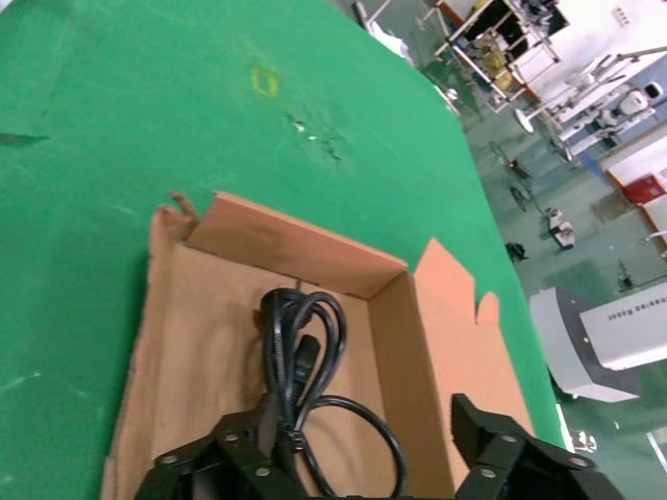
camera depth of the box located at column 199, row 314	0.26 m
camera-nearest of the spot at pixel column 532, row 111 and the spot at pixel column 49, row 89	the spot at pixel column 49, row 89
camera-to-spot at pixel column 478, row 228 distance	0.62 m
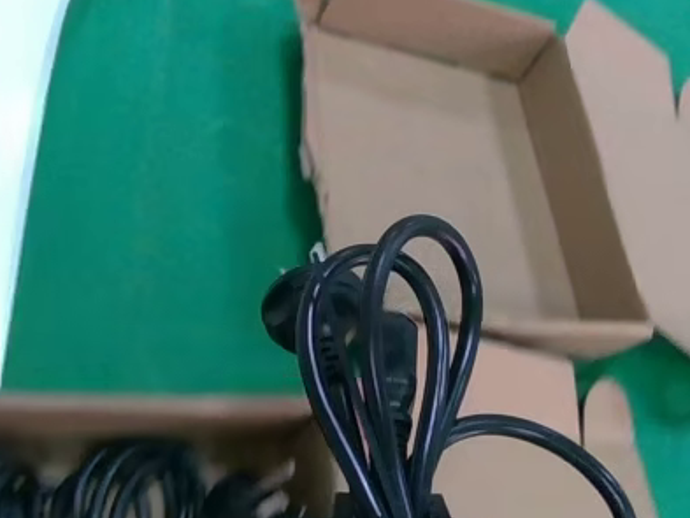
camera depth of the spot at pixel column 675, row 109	0.62 m
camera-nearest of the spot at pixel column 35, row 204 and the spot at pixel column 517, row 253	the spot at pixel column 35, row 204
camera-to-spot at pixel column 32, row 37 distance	0.40 m
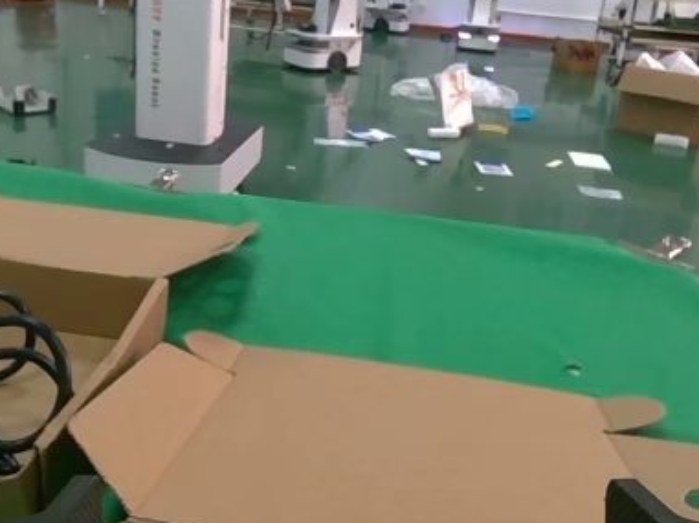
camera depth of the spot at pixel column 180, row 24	2.43 m
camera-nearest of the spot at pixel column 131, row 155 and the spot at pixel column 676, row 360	the spot at pixel column 676, row 360
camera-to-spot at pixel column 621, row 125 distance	4.82 m
